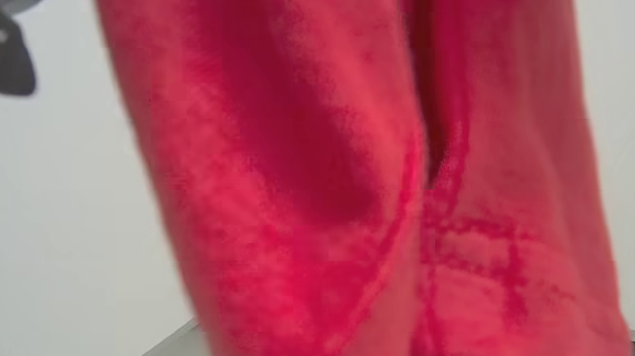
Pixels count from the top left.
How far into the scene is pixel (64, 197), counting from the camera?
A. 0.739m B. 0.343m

A

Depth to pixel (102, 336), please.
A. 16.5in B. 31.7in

B

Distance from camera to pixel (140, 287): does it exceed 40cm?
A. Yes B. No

A

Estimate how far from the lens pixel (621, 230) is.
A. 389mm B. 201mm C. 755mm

C

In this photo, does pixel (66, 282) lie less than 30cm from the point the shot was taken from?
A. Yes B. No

B

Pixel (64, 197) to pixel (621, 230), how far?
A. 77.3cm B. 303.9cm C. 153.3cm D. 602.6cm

A

